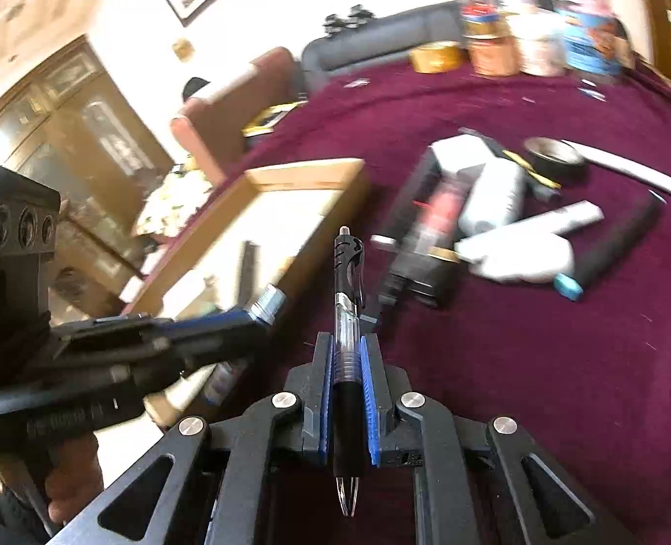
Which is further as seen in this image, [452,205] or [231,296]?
[231,296]

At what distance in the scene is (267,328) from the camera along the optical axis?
14.4cm

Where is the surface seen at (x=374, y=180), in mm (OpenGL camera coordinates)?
(43, 103, -326)

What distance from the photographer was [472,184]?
248 mm

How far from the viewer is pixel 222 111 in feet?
4.370

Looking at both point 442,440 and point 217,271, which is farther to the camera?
point 217,271

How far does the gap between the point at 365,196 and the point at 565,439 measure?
0.277m

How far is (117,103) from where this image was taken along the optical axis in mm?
2271

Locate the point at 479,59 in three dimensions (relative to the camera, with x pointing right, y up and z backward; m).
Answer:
(0.244, 0.371, -0.380)

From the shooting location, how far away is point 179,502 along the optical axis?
1.63 inches

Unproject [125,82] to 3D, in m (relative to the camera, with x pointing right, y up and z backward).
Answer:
(-2.336, 2.090, -2.204)

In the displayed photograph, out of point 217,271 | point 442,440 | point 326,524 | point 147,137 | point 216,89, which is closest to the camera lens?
point 442,440

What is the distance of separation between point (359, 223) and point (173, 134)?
1.475 m

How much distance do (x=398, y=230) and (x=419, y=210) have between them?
2.7cm

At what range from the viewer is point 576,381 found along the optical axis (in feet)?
0.399

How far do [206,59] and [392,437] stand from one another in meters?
2.755

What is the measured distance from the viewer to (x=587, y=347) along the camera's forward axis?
0.129 meters

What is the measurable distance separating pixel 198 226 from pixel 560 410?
423 millimetres

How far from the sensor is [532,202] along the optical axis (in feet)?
0.692

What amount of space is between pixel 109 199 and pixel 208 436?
11.516 ft

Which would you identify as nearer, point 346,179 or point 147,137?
point 346,179

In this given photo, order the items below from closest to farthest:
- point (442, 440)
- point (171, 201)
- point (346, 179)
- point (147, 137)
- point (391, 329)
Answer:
point (442, 440) → point (391, 329) → point (346, 179) → point (171, 201) → point (147, 137)

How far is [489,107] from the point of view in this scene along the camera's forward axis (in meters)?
0.335
